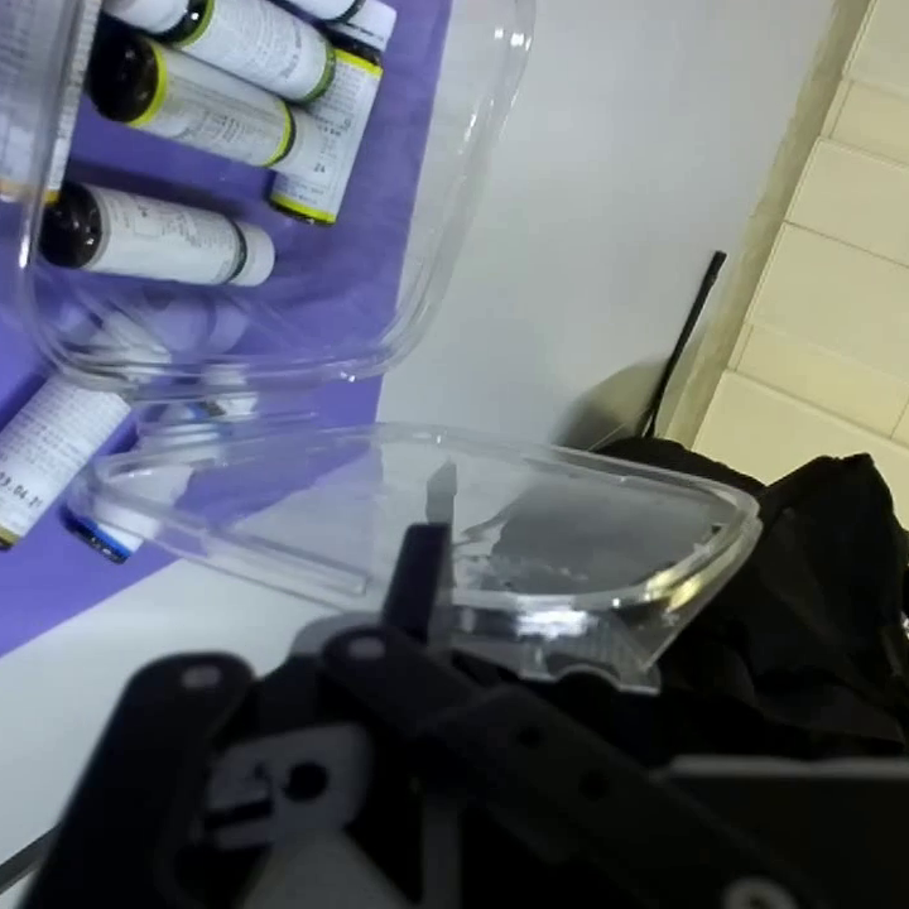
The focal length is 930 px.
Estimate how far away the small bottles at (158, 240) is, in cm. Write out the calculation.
True size ≈ 2.3 cm
Edge pixels: (151, 279), (166, 201)
Size in pixels = sqrt((166 - 151)^2 + (279 - 201)^2) = 79 px
Distance from the camera = focal length * true size / size in pixels = 930 * 2.3 / 79 = 27.1 cm
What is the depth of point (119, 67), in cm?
24.0
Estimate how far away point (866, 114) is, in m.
3.964
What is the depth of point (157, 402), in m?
0.310
